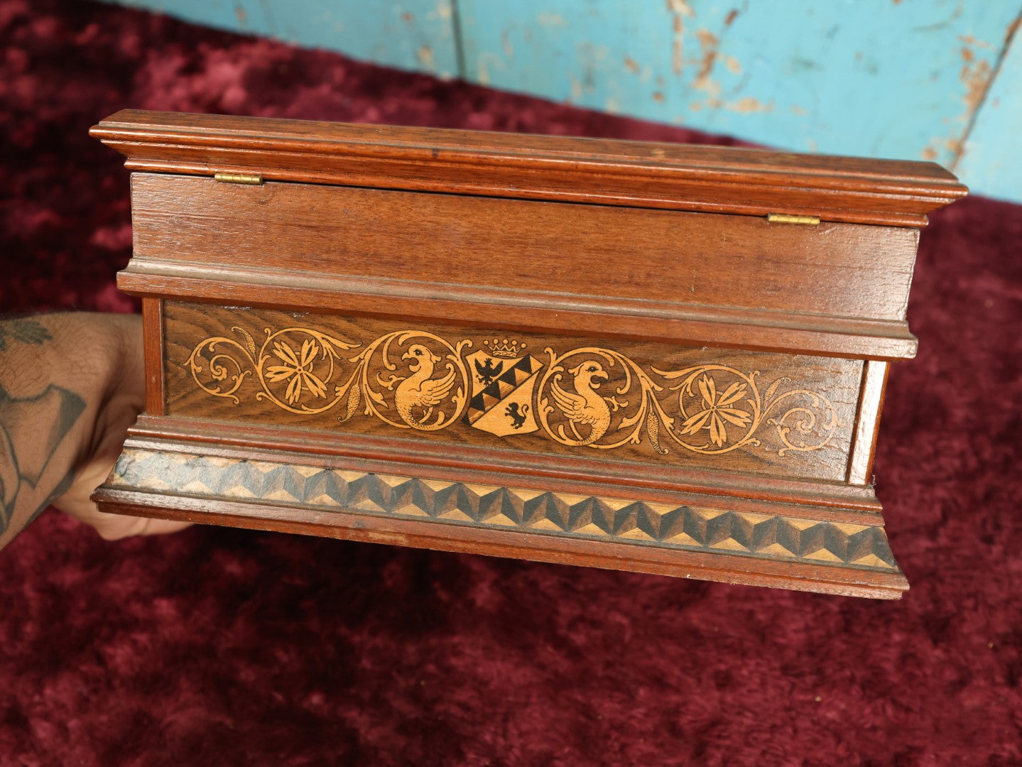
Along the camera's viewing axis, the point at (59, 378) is 50 cm out.
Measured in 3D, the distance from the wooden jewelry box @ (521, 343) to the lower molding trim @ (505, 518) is 6 cm.
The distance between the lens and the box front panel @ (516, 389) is 47 cm.
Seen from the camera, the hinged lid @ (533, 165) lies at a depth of 44 cm.
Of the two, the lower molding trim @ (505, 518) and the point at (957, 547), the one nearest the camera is the lower molding trim @ (505, 518).
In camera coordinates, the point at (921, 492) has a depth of 58 cm.
